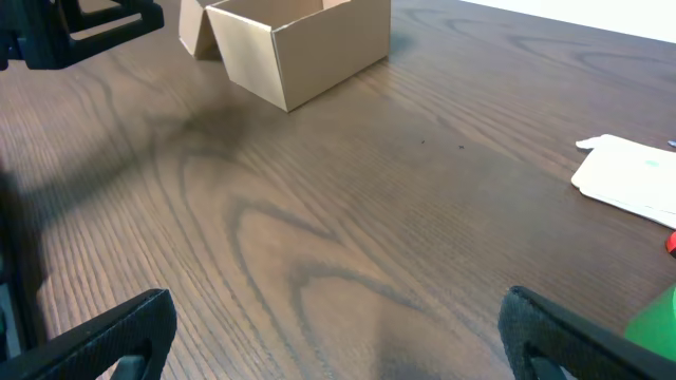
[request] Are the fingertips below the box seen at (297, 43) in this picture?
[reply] yes
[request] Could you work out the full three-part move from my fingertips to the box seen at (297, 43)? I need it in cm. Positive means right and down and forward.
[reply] -4, -6, 33
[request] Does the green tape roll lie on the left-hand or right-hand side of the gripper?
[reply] right
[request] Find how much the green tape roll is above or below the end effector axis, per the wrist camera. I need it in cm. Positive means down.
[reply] 8
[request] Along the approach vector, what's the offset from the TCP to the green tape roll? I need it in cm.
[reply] 7
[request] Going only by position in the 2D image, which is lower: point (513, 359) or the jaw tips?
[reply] point (513, 359)
